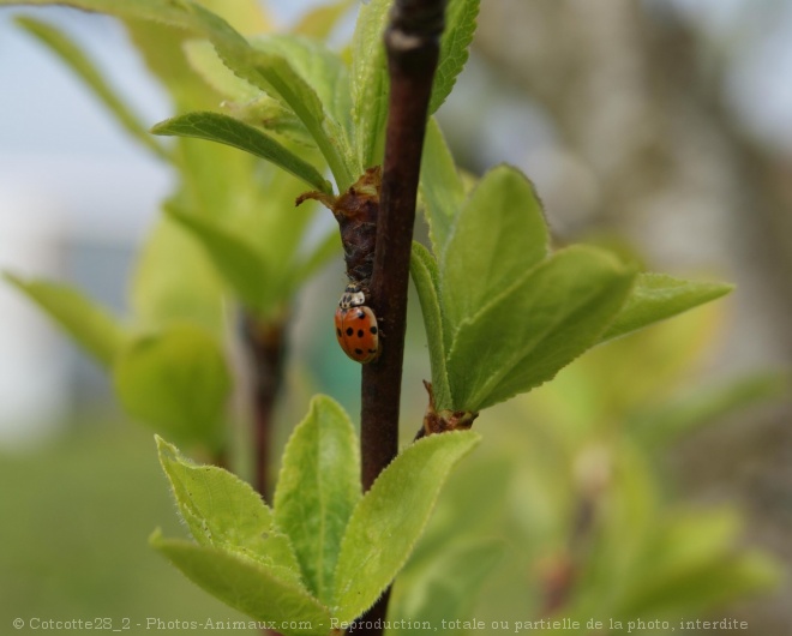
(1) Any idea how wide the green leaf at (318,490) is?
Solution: 7 millimeters.
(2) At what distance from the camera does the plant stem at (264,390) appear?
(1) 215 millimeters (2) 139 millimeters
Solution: 2
